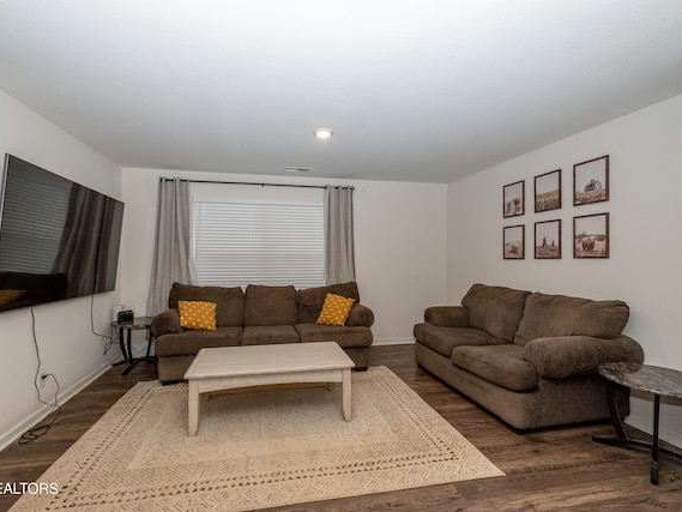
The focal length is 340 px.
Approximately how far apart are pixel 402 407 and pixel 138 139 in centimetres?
349

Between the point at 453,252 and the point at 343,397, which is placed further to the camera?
the point at 453,252

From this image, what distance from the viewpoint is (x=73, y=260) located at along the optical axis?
2.87m

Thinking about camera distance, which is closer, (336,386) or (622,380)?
(622,380)

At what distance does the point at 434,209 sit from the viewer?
17.3ft

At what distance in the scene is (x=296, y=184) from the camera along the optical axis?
4.74 metres

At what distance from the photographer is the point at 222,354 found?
9.43ft

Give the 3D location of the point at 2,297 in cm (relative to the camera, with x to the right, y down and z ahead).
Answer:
(-218, 27, 211)

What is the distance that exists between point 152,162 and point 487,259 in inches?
171

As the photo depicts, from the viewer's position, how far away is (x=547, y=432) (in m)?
2.53

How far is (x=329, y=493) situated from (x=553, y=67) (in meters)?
2.75

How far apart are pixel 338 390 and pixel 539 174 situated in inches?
120

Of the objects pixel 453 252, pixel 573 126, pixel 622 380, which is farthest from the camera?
pixel 453 252

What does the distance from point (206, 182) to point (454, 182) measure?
3.57 metres

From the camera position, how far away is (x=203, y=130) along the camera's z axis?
2.98 metres

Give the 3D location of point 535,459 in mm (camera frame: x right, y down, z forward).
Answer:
(1240, 1305, 2184)

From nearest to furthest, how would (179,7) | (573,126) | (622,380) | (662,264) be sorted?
(179,7), (622,380), (662,264), (573,126)

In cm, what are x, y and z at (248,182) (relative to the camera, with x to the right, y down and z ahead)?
(-127, -100, 458)

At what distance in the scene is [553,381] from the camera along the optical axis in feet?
8.23

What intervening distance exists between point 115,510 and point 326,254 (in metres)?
3.48

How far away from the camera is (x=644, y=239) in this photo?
2613mm

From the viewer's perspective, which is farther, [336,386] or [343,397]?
[336,386]

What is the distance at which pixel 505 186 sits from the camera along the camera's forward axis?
410 cm
